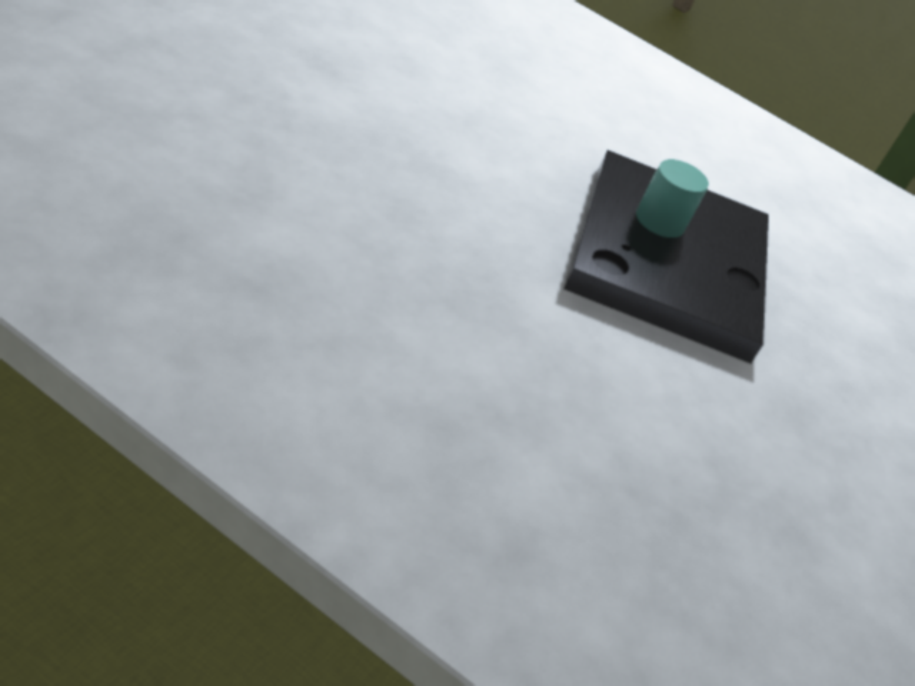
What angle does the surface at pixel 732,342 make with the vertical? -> About 1 deg.
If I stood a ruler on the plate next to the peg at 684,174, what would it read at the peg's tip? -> About 4.3 centimetres.
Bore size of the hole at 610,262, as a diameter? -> About 2.8 centimetres.
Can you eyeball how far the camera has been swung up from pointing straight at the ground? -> About 50 deg.
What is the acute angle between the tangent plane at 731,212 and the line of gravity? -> About 90 deg.
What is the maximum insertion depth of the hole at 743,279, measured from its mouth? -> About 0.4 centimetres.
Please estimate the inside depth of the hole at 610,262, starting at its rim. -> About 0.6 centimetres.
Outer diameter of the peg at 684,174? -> About 3.9 centimetres.
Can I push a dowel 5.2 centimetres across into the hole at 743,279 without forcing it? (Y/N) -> N.
